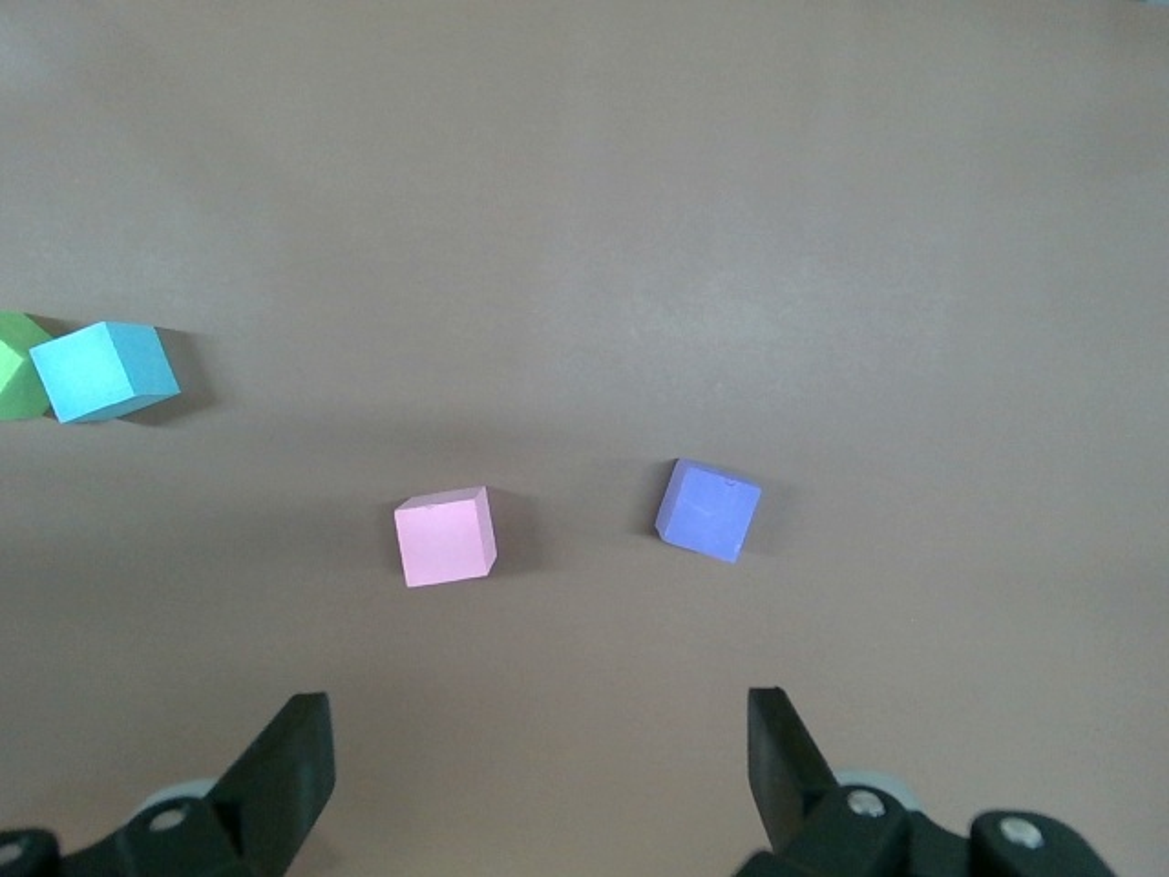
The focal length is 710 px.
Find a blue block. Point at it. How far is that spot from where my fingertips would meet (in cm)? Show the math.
Where the fingertips would meet: pixel (542, 698), depth ≈ 16.4 cm
Blue block: pixel (707, 507), depth ≈ 51.9 cm
Forward = object depth − fingertip depth = 51.9 − 16.4 = 35.5 cm
Right of the fingertips ≈ 9.8 cm
Down from the fingertips ≈ -1.2 cm
Total distance = √(forward² + right² + down²) = √(35.5² + 9.8² + (-1.2)²) = 36.8 cm
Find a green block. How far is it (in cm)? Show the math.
Position in the image: (22, 391)
Edge pixels: (25, 315), (25, 417)
Size in pixels = 417 − 315 = 102 px
True size ≈ 8.0 cm
Distance = focal length × true size / size in pixels = 710 × 8.0 / 102 = 55.7 cm
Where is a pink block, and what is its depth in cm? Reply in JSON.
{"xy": [444, 528], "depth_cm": 52.3}
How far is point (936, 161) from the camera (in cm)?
54.8
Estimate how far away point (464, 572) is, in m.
0.527
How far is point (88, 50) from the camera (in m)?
0.545
